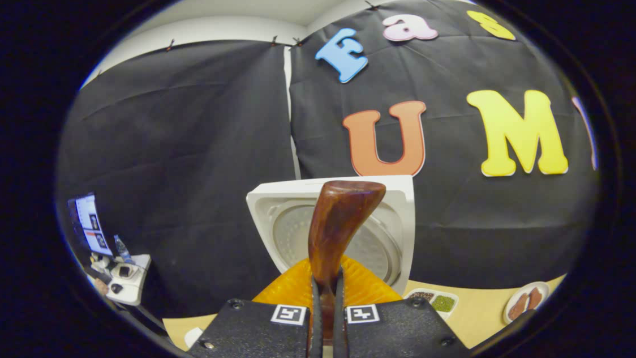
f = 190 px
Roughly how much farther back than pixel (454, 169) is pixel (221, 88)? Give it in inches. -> 10.8 in
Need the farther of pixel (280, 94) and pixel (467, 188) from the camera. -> pixel (280, 94)
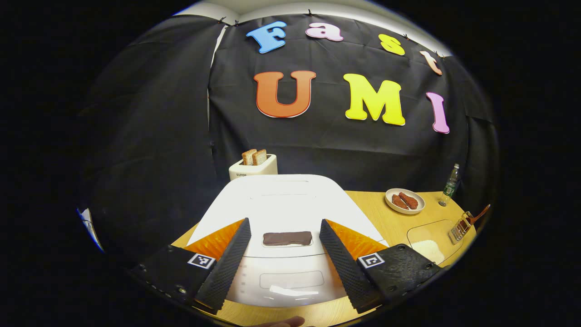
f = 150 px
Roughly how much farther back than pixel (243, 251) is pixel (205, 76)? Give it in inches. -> 17.1 in
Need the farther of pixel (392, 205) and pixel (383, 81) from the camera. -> pixel (383, 81)
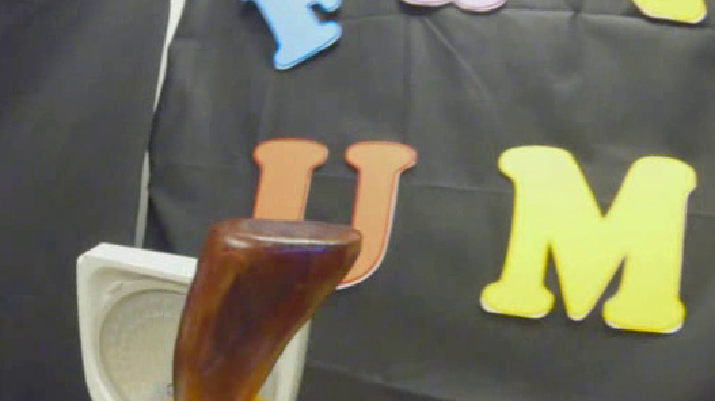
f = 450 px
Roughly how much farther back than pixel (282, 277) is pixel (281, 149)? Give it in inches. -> 29.3 in
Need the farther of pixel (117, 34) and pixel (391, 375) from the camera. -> pixel (117, 34)
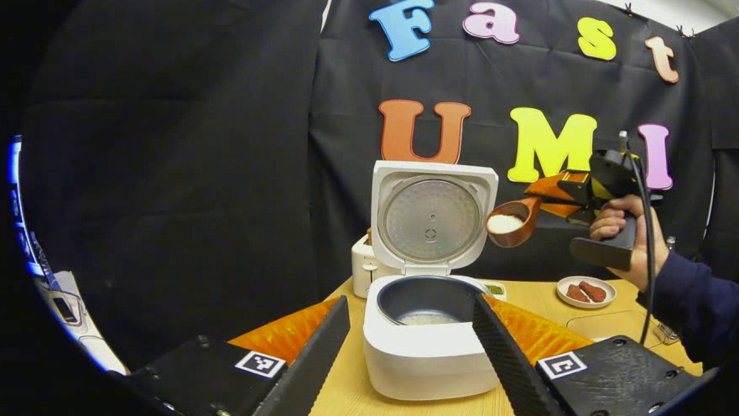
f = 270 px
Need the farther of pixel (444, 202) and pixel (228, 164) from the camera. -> pixel (228, 164)
